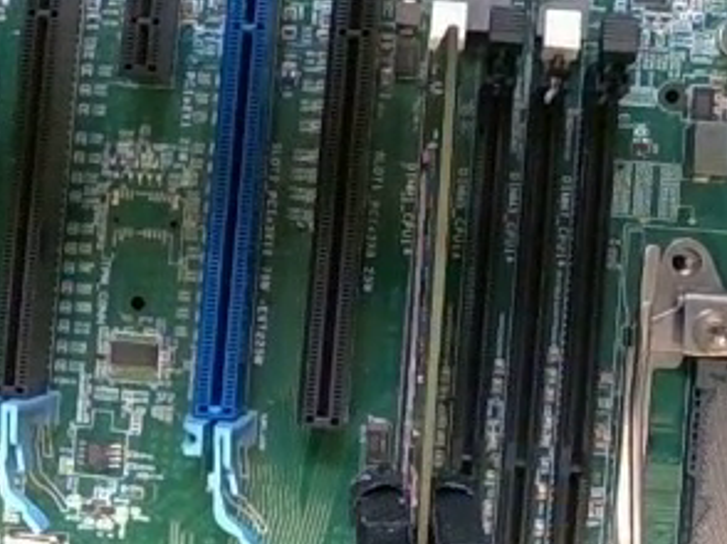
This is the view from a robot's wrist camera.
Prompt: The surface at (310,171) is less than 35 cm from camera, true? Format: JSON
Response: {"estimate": true}

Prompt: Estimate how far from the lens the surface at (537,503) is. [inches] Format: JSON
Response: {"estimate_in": 7.5}

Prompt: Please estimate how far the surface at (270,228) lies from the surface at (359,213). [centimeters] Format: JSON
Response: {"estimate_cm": 1.8}

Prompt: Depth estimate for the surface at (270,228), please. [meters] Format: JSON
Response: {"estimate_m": 0.194}

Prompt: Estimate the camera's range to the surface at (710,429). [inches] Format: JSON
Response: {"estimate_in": 7.4}

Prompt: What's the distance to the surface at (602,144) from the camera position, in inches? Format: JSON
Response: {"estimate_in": 7.4}

